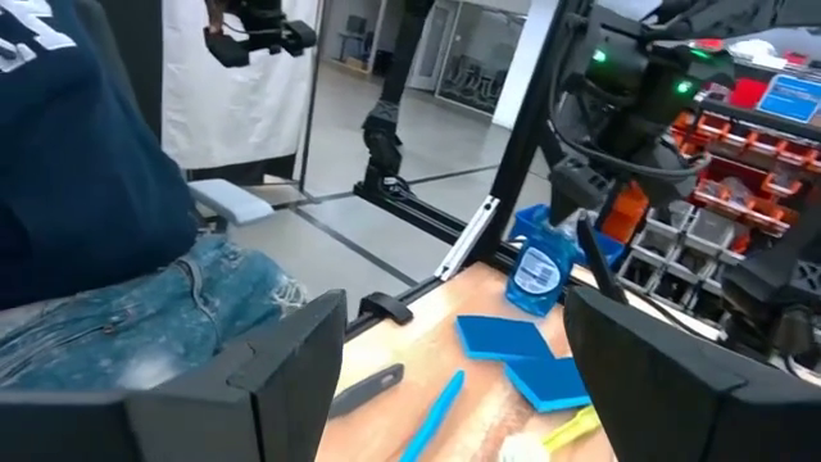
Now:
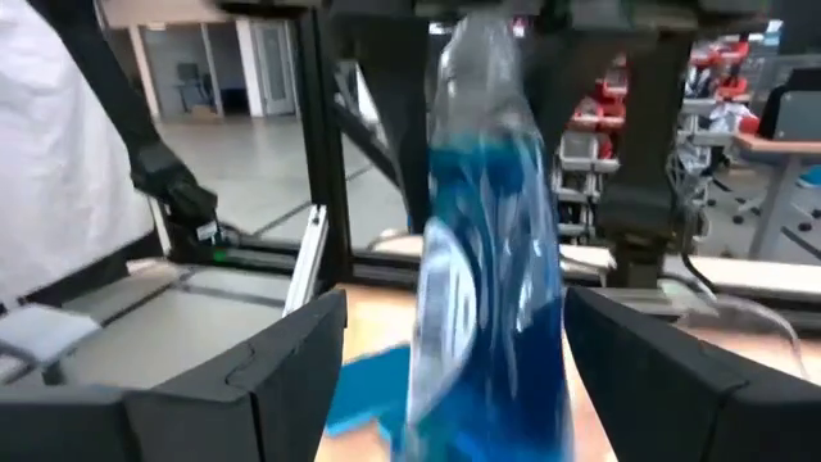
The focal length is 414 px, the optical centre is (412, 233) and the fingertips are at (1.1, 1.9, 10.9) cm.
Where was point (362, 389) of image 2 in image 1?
[493, 339]
